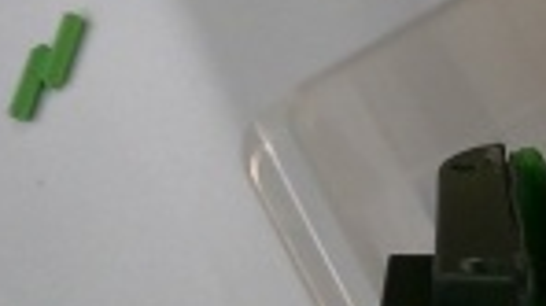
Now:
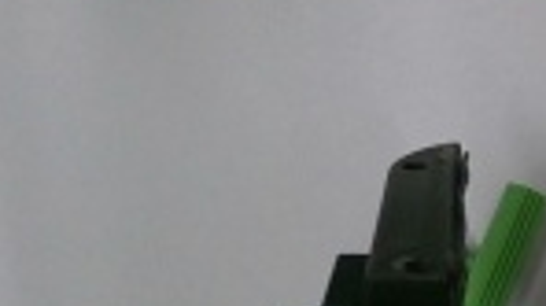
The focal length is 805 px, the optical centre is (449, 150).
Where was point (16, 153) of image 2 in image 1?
out of view
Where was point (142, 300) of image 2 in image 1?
out of view
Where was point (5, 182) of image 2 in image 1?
out of view
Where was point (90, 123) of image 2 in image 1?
out of view
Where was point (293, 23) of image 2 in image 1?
out of view
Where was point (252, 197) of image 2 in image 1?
out of view
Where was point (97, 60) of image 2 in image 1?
out of view
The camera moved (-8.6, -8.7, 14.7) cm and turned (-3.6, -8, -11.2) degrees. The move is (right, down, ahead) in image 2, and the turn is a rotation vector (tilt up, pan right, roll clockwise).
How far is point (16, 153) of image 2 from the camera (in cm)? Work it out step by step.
Same point in image 1: out of view, so can't triangulate
Depth ≈ 14.8 cm
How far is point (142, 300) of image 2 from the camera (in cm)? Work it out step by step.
Same point in image 1: out of view, so can't triangulate
Depth ≈ 13.7 cm
